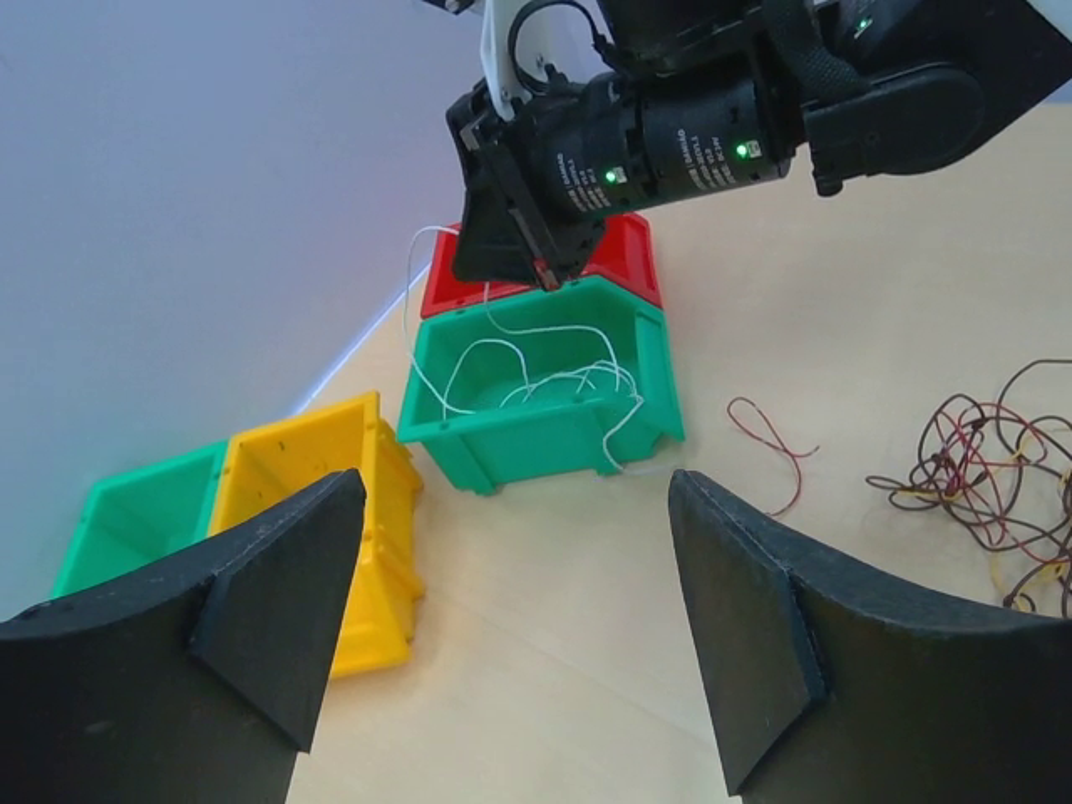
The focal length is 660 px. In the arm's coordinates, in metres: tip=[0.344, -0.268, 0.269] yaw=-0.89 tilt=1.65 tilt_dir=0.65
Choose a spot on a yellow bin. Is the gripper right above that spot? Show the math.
Yellow bin: at (273, 459)
Going straight down, the gripper lands at: (697, 778)
Gap right in the image ≈ -0.266 m
Gap up in the image ≈ 0.221 m
Image right, in the arm's axes = (cos(yaw), sin(yaw)) = (cos(-0.89), sin(-0.89)) = (0.629, -0.777)
Image up, in the arm's axes = (-sin(yaw), cos(yaw)) = (0.777, 0.629)
Move = gap right × image right + gap up × image up = -0.266 × (0.629, -0.777) + 0.221 × (0.777, 0.629) = (0.004, 0.346) m
Goal = tip + move = (0.344, -0.268) + (0.004, 0.346) = (0.348, 0.078) m
Distance to move = √(0.004² + 0.346²) = 0.346 m
Lined up (within 0.02 m)? 0.346 ≥ 0.02, so no
